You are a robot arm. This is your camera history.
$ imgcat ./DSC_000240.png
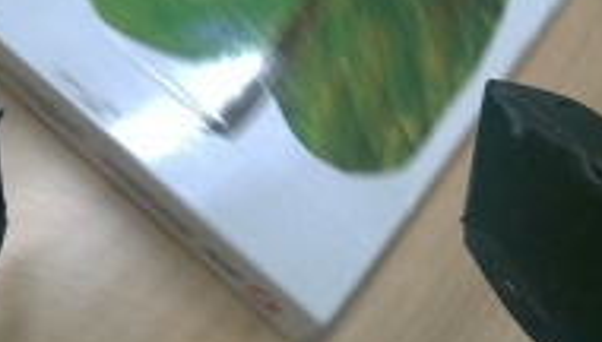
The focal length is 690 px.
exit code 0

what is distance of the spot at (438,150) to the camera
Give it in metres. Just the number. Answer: 0.142
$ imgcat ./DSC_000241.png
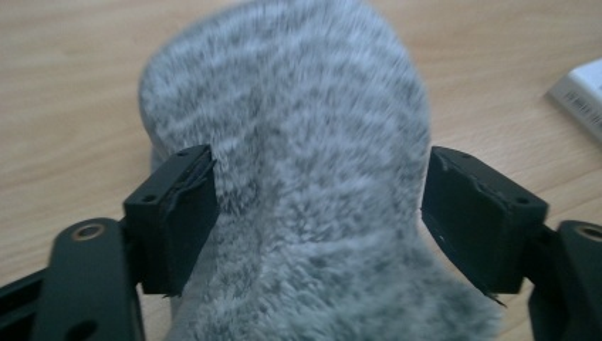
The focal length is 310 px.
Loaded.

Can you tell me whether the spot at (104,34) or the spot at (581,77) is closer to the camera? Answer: spot at (581,77)
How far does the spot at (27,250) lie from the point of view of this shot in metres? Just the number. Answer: 0.125
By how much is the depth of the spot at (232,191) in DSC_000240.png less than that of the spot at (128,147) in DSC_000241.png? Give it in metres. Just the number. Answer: 0.026
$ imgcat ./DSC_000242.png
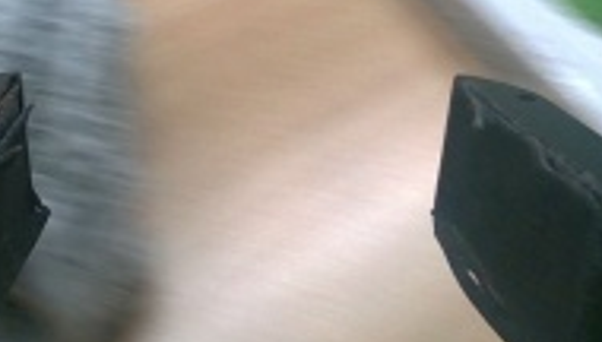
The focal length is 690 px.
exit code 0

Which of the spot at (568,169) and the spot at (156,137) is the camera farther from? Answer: spot at (156,137)
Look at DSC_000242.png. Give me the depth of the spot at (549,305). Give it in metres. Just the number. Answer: 0.087
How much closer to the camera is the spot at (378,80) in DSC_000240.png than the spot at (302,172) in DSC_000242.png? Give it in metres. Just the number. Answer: 0.022
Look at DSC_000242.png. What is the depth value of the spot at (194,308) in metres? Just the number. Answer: 0.147
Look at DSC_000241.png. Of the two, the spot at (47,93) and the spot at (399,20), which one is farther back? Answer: spot at (399,20)
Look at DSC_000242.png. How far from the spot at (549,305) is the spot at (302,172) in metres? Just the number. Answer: 0.087
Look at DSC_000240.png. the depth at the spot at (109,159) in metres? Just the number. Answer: 0.127
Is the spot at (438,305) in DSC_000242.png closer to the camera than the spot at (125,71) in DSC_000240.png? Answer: no
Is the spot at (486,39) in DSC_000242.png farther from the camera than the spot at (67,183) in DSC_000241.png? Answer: yes
